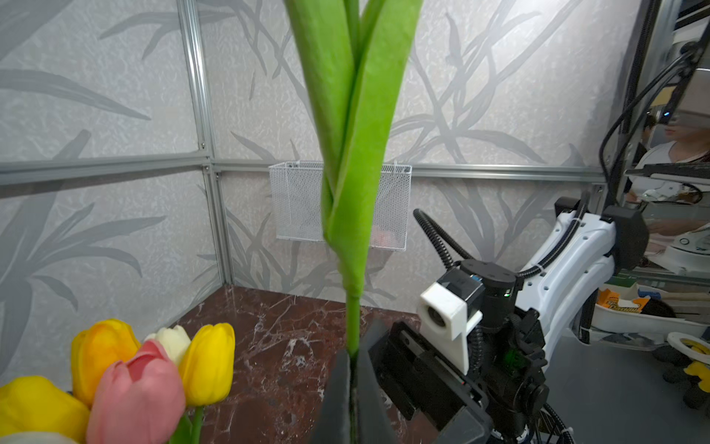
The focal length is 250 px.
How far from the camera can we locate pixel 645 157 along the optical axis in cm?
48.8

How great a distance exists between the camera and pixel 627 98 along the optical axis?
1.595 feet

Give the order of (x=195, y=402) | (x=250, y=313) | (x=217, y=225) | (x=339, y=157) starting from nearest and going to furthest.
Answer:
(x=339, y=157) → (x=195, y=402) → (x=250, y=313) → (x=217, y=225)

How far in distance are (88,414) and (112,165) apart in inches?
21.50

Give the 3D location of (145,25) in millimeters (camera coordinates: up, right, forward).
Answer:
(422, -481, 573)

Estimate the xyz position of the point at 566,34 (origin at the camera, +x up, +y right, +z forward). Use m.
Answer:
(0.358, 0.438, 0.511)

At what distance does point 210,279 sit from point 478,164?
2.804 feet

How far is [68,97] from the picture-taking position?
45.7 centimetres

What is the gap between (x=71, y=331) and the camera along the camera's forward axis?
1.579 ft

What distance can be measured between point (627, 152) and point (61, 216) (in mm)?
1087

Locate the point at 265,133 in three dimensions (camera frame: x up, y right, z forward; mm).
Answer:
(235, -254, 716)

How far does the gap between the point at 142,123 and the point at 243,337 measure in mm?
531

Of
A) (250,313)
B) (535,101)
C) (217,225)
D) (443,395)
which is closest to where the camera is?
(443,395)

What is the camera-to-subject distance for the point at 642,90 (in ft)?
1.522

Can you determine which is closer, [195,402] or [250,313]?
[195,402]

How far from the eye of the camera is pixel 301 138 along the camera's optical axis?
0.697 m

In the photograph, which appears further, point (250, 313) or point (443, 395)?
point (250, 313)

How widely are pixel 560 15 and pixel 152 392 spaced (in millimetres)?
795

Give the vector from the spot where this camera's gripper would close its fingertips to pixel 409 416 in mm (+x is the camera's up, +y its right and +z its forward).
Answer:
(-128, 55, 149)

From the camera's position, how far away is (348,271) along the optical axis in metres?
0.080

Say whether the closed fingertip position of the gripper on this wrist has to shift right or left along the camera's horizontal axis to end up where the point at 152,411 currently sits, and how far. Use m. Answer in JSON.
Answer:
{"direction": "left", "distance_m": 0.092}

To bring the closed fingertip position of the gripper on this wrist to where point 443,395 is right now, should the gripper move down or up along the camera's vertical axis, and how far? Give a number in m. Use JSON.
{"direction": "down", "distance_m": 0.090}

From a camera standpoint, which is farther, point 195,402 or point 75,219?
point 75,219

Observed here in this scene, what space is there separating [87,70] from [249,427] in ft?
2.260

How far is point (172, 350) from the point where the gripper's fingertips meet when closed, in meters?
0.139

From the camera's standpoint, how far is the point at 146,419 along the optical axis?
0.368 ft

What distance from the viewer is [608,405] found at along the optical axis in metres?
0.454
